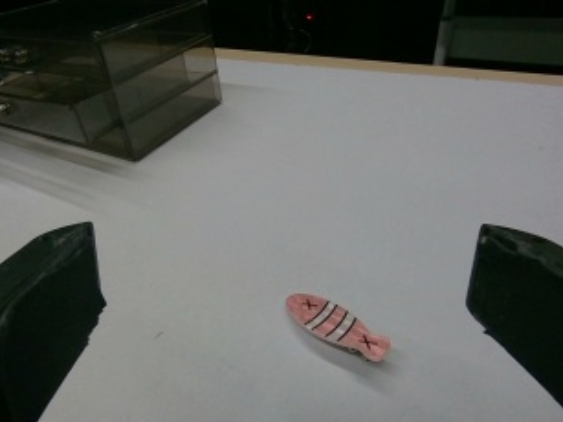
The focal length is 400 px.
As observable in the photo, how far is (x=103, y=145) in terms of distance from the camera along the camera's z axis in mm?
342

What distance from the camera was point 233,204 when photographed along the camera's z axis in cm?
27.5

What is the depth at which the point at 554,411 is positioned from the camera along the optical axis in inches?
6.19

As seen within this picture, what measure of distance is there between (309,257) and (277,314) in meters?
0.043

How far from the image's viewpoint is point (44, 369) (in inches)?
2.42

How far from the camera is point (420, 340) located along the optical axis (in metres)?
0.184

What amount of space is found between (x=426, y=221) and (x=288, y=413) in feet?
0.467

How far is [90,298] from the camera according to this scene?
75mm

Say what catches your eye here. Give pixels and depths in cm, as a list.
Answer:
- clip [336,323]: 18.7 cm
- box [87,70]: 29.3 cm

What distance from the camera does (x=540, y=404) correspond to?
0.524 ft

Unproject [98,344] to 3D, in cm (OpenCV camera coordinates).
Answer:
(-9.1, 6.6, 19.1)

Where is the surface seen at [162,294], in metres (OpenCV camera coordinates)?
(-0.066, 0.046, 0.215)

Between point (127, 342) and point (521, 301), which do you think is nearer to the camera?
point (521, 301)

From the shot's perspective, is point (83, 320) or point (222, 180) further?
point (222, 180)

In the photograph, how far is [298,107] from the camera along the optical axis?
1.297 ft

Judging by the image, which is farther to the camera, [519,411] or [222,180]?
[222,180]

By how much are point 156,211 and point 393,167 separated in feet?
0.566

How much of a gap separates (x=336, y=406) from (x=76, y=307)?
126 mm
